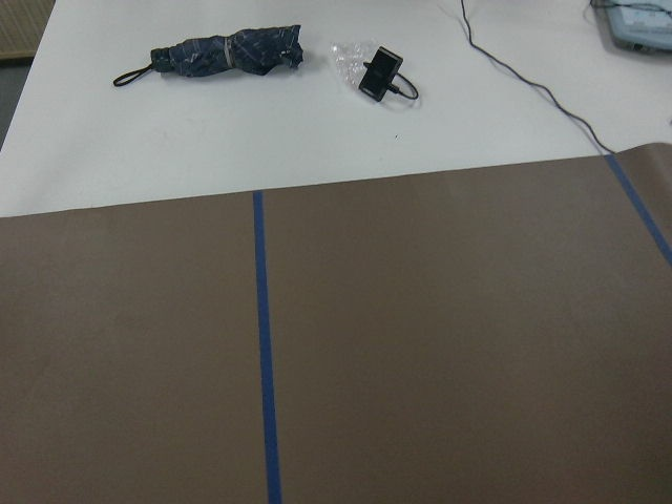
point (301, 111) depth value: 29.6 in
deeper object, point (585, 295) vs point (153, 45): Point (153, 45)
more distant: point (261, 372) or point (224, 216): Point (224, 216)
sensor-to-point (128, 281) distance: 18.7 in
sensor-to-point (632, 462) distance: 14.9 in
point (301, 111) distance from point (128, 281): 15.7 in
